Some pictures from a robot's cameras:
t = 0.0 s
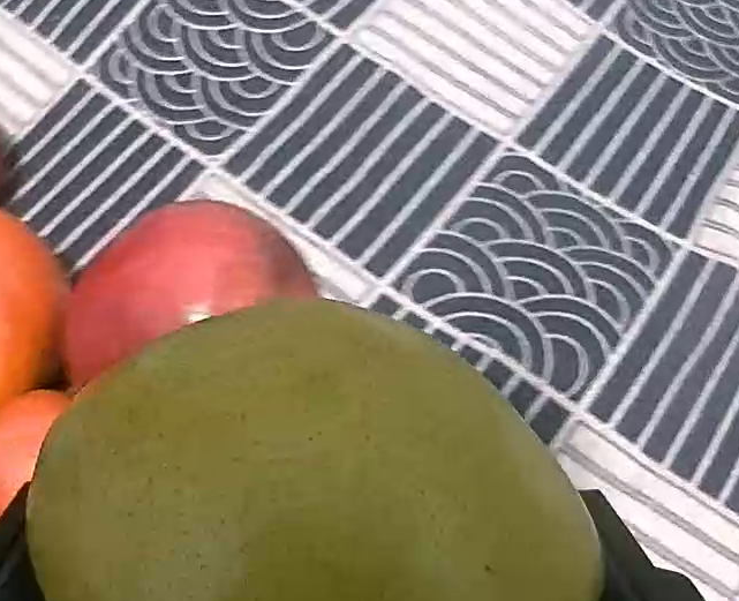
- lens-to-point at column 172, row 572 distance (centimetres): 7.7
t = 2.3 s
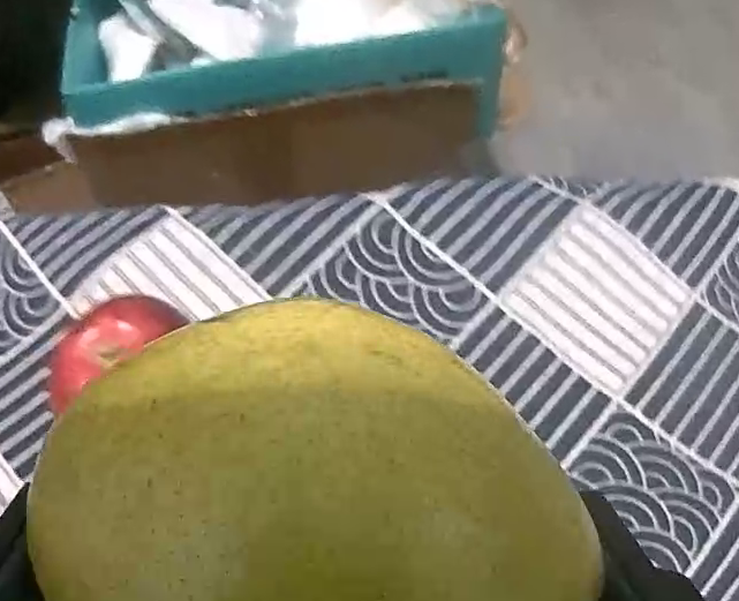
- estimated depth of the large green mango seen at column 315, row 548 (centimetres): 7.7
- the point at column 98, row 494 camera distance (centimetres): 8.4
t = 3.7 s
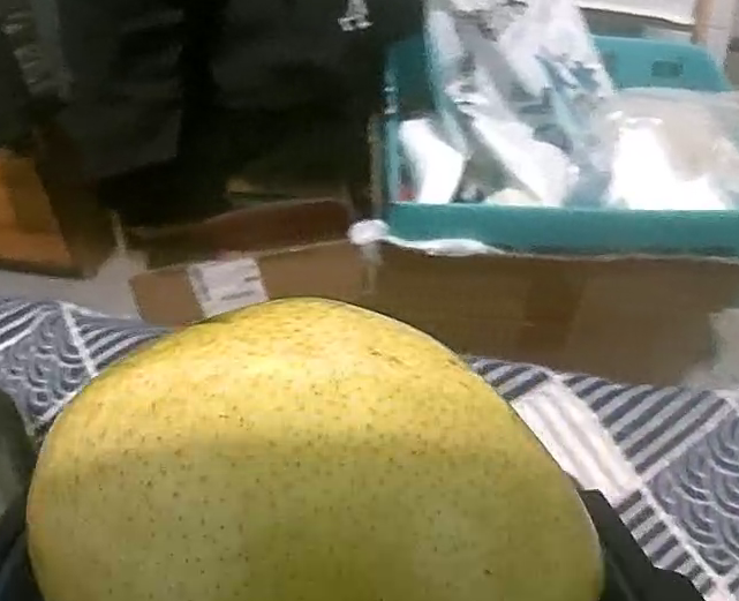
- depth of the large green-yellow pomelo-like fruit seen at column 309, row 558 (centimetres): 7.7
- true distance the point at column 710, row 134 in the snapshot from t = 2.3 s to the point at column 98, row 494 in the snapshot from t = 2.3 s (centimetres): 110.9
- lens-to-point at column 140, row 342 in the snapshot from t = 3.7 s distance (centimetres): 40.3
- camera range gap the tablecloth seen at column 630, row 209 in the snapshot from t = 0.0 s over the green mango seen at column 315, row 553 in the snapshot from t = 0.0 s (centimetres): 15.8
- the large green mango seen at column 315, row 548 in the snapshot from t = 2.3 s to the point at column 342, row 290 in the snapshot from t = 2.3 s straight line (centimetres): 26.4
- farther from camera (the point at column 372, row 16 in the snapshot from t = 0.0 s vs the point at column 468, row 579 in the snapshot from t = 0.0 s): point at column 372, row 16 in the snapshot from t = 0.0 s
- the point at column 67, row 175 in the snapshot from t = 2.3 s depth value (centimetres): 72.9
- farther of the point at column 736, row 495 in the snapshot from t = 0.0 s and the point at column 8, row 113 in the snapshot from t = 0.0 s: point at column 8, row 113 in the snapshot from t = 0.0 s
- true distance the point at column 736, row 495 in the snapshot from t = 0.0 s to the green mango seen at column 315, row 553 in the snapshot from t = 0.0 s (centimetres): 16.5
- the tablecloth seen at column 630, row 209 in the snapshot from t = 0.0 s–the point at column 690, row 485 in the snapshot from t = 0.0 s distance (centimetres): 9.6
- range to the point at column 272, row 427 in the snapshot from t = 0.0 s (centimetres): 8.3
